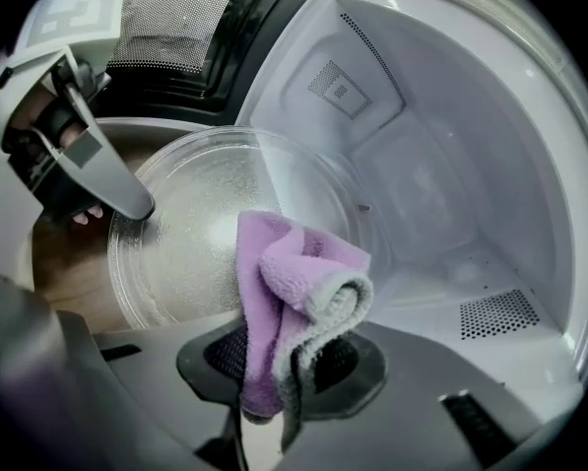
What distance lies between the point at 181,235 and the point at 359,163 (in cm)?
37.6

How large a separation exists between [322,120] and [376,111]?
12.1 cm

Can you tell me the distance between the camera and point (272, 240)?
0.341ft

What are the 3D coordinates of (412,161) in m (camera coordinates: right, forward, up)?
(0.238, 0.238, 0.148)

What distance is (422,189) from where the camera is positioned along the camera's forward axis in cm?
23.6

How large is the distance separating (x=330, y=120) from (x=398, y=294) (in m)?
0.303

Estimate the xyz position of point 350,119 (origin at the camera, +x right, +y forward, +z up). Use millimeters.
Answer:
(116, 249, 234)

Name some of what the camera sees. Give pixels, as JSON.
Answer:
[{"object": "folded purple cloth", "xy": [287, 292]}]

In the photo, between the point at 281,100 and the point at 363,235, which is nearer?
the point at 281,100

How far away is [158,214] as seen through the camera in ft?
0.341

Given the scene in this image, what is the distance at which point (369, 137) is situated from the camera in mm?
280

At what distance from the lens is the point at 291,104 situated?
0.176 m

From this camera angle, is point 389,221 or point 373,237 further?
point 389,221

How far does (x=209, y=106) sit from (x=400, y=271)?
1.287 ft

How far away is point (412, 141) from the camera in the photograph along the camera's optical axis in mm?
225

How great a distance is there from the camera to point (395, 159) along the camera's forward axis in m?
0.264

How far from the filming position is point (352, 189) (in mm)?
269
